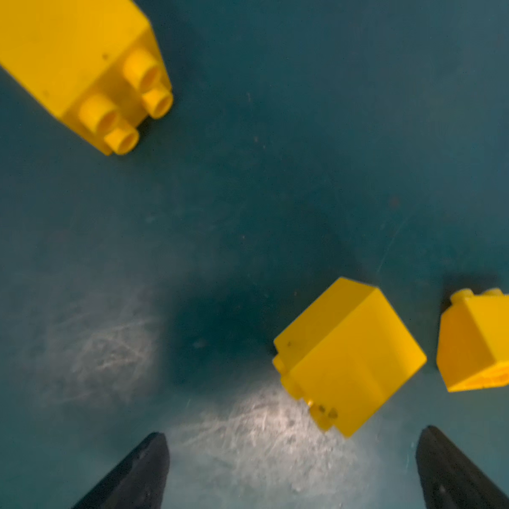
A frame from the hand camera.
* **nearest to gripper (the yellow cube brick located at [350, 357] | the taller yellow brick located at [63, 58]):** The yellow cube brick
* **gripper lateral delta to the sloped yellow brick located at [496, 342]:** Right by 8.0cm
* **hand-cam up/down offset from the gripper axis to the sloped yellow brick located at [496, 342]:** Up by 1.3cm
* **the sloped yellow brick located at [496, 342] z distance from camera:** 11.1cm
